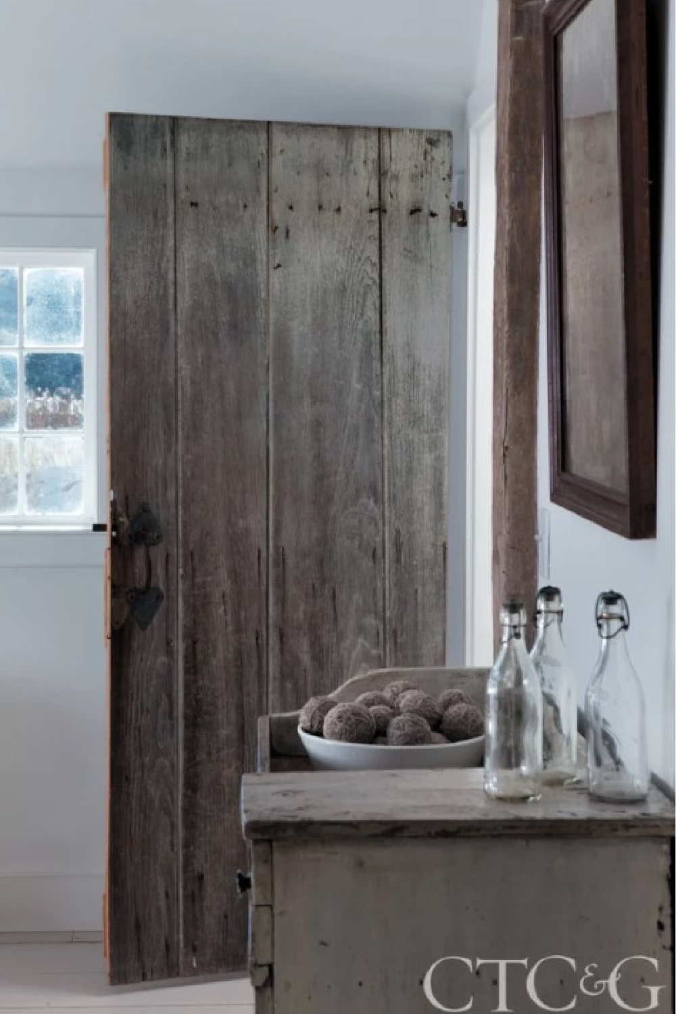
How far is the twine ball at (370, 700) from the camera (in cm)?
167.6
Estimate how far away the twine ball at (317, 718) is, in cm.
163.5
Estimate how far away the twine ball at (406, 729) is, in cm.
154.3
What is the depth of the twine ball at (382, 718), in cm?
159.3
